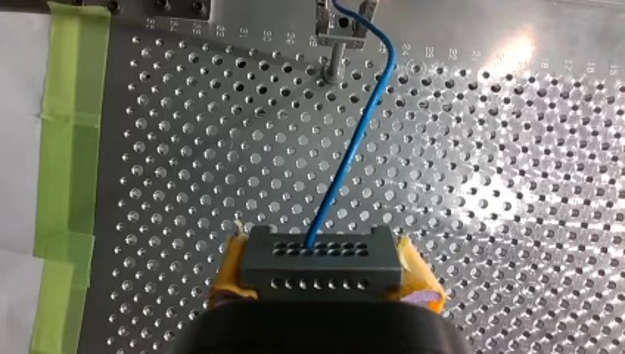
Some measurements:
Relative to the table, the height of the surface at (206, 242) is 0.0 cm.
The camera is 38.6 cm above the table.
